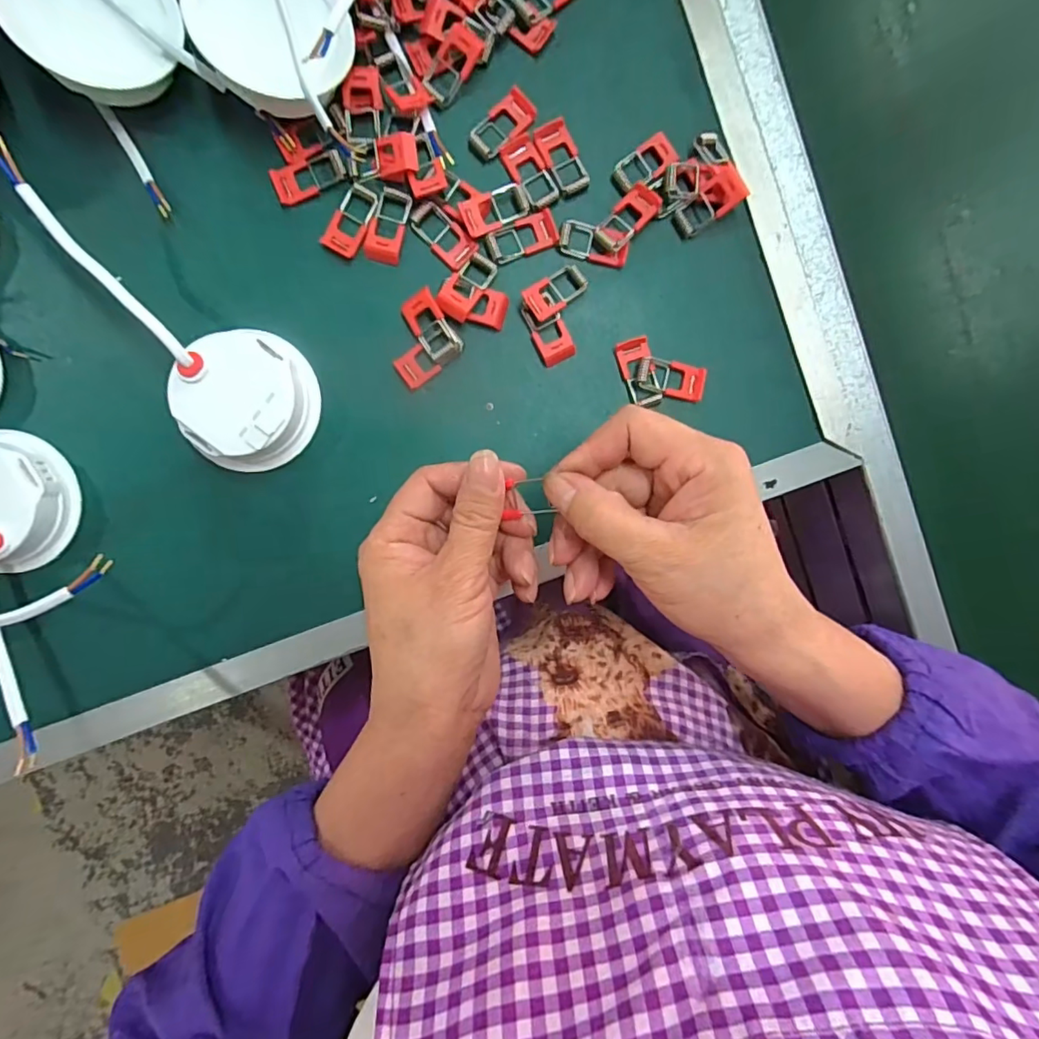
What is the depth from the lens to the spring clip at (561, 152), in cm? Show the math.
Edge pixels: (544, 124), (579, 193)
Physical span across the line of sight: about 4.1 cm
Apparent span = sqrt((579 - 544)^2 + (193 - 124)^2) = 77 px
Focal length: about 540 px
Distance = focal length * physical span / apparent span = 540 * 4.1 / 77 = 28.8 cm
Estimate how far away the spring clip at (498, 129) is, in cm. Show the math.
Edge pixels: (473, 153), (530, 99)
Physical span across the line of sight: about 4.1 cm
Apparent span = sqrt((530 - 473)^2 + (153 - 99)^2) = 79 px
Distance = focal length * physical span / apparent span = 540 * 4.1 / 79 = 28.0 cm
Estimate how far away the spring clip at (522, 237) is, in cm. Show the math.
Edge pixels: (486, 250), (556, 225)
Physical span across the line of sight: about 4.0 cm
Apparent span = sqrt((556 - 486)^2 + (250 - 225)^2) = 74 px
Distance = focal length * physical span / apparent span = 540 * 4.0 / 74 = 29.2 cm
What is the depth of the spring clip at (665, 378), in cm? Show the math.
Edge pixels: (632, 380), (706, 380)
Physical span across the line of sight: about 4.0 cm
Apparent span = 706 - 632 = 74 px
Distance = focal length * physical span / apparent span = 540 * 4.0 / 74 = 29.2 cm
